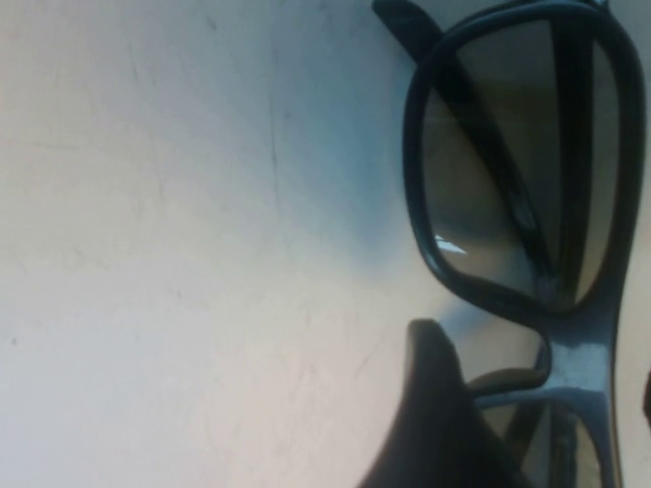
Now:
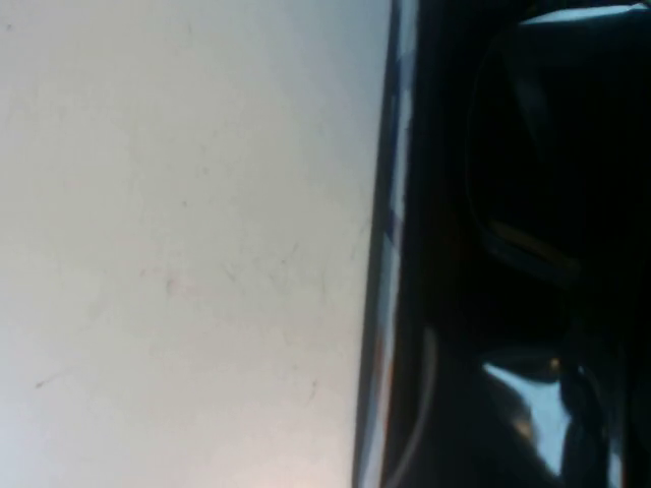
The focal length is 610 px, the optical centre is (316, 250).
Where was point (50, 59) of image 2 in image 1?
out of view
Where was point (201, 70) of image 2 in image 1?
out of view
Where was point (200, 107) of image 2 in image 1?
out of view
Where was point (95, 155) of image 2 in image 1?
out of view
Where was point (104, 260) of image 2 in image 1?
out of view
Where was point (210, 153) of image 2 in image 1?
out of view
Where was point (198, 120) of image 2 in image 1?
out of view
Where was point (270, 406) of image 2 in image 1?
out of view
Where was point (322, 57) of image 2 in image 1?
out of view
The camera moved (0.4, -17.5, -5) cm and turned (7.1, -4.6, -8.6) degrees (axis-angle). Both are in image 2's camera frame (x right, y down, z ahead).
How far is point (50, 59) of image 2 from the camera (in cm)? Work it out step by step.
In image 1: out of view, so can't triangulate
Depth: about 14.7 cm
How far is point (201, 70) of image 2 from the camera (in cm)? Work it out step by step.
In image 1: out of view, so can't triangulate
Depth: about 14.8 cm
